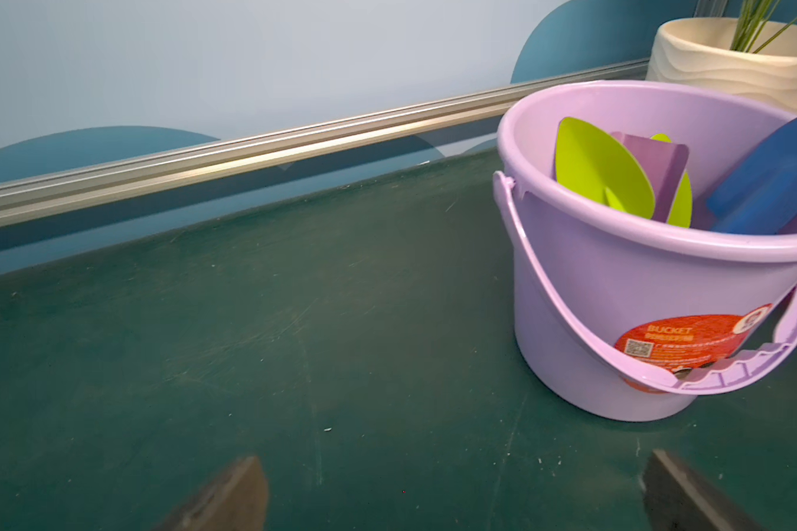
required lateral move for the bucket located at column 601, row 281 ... Right
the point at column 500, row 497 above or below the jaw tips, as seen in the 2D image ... Below
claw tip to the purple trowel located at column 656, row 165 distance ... 284 mm
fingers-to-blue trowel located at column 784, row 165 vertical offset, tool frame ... 13 mm up
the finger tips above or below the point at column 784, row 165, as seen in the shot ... Below
